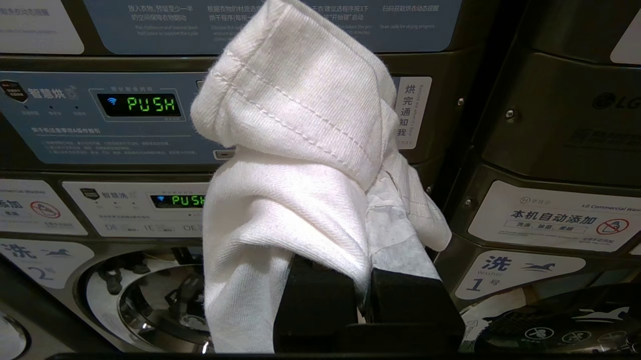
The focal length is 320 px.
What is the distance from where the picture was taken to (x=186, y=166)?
1.142 feet

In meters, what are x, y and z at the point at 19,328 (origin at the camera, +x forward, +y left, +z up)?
(0.702, 0.650, -0.324)

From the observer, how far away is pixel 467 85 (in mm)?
322

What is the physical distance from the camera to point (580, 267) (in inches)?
18.00

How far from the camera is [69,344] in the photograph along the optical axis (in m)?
0.785

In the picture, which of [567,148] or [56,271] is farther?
[56,271]

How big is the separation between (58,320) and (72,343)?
0.352 ft

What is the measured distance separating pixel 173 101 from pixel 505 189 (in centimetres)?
36.9

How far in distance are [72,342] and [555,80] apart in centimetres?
107.1

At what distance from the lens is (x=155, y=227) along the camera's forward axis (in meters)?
0.424

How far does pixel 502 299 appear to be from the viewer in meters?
0.548

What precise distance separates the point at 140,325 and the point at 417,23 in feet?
2.437

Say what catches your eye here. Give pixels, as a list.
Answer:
- white ribbed garment [290, 125]

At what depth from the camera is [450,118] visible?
342 millimetres

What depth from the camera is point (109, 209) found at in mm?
399

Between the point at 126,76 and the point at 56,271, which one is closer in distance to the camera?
the point at 126,76

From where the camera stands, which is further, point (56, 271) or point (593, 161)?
point (56, 271)

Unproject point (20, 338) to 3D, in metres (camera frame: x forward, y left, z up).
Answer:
(0.729, 0.672, -0.359)
